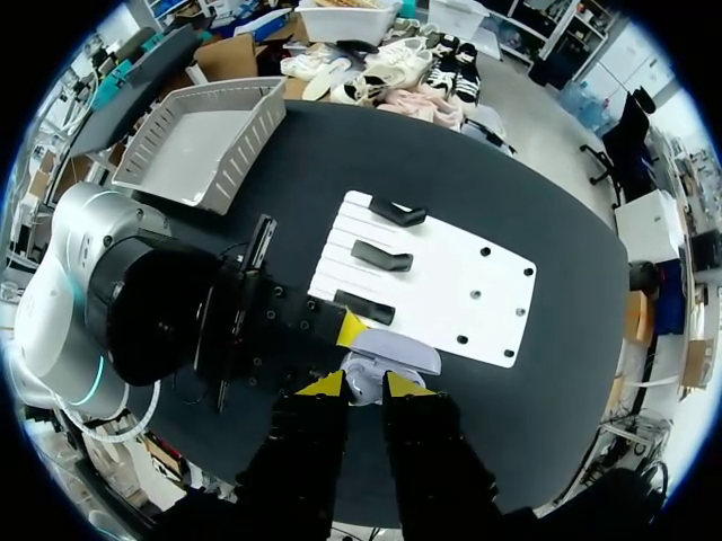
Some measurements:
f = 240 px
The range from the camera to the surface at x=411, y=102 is 531 mm.
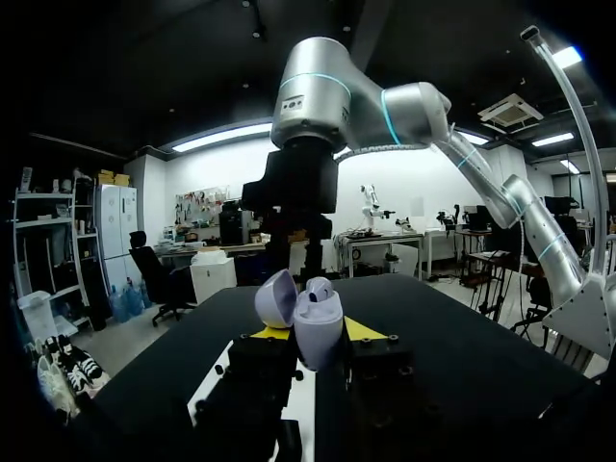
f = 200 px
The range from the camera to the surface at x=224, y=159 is 2996 mm.
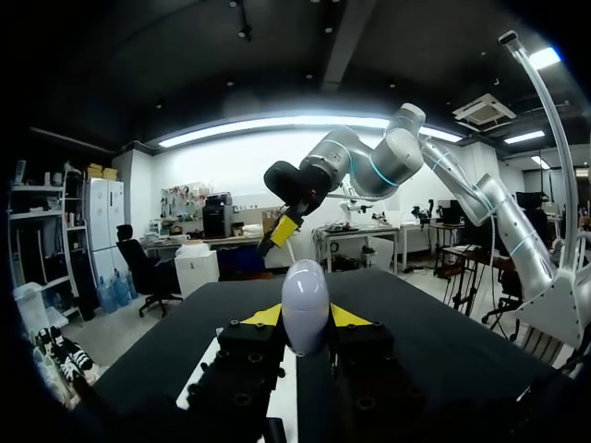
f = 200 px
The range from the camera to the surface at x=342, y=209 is 2919 mm.
